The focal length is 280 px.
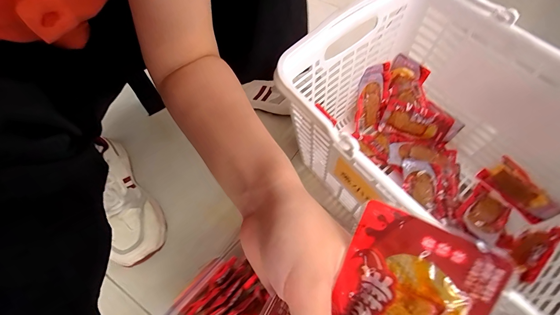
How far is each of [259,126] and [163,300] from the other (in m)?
0.373

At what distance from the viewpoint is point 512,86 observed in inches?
15.70

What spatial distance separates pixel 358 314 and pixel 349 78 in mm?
403

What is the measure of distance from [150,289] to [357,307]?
41.5 centimetres

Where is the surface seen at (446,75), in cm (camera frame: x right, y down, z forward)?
(27.7, -13.7, 46.2)

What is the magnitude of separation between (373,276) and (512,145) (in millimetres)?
442

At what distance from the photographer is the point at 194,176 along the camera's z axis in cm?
53.7

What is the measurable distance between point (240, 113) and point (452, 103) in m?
0.408

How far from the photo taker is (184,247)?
494 millimetres

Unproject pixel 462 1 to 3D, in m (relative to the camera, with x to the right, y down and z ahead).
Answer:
(0.259, -0.221, 0.393)

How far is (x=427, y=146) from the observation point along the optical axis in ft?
1.693

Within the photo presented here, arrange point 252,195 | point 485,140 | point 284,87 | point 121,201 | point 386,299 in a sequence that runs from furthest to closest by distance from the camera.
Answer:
point 485,140, point 121,201, point 284,87, point 252,195, point 386,299

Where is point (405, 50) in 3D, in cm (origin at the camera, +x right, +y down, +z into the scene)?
(22.0, -18.7, 48.6)

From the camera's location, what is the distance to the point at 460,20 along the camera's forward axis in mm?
409

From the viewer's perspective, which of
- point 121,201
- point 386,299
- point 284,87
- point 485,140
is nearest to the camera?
point 386,299

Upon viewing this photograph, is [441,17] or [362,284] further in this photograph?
[441,17]

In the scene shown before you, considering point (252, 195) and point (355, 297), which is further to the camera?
point (252, 195)

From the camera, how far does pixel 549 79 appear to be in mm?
358

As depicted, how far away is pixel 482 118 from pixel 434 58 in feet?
0.409

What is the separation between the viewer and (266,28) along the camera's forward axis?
0.370m

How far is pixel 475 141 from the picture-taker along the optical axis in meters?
0.475

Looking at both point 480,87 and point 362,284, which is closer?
point 362,284

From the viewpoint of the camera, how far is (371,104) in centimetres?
52.8
